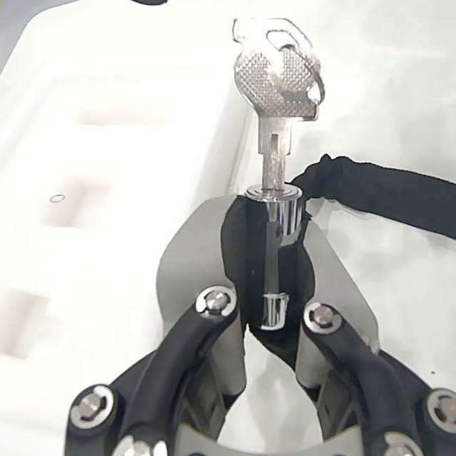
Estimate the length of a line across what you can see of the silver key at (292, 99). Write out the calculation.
Physical size ≈ 2.0 cm
Edges: (252, 106), (324, 94)
Apparent size = √((324 − 252)² + (106 − 94)²) = 73 px
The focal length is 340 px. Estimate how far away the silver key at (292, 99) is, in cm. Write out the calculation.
Distance = focal length × physical size ÷ apparent size = 340 × 2.0 ÷ 73 = 9.3 cm
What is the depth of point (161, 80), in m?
0.292
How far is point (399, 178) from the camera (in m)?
0.232
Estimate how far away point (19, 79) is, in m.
0.398
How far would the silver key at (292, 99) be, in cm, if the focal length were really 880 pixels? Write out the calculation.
Distance = focal length × physical size ÷ apparent size = 880 × 2.0 ÷ 73 = 24.1 cm
